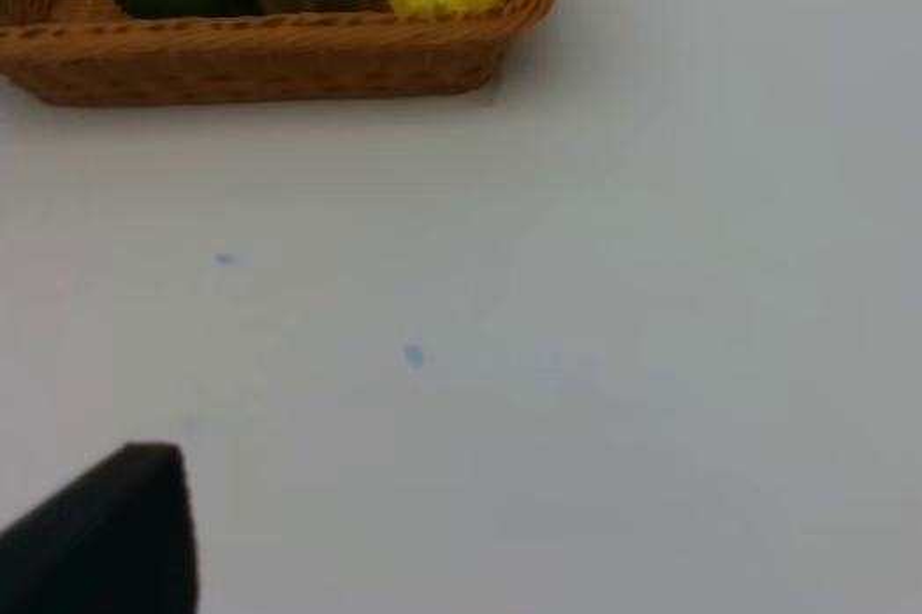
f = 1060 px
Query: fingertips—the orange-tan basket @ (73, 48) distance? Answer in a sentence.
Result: I'd put it at 37.1 centimetres.
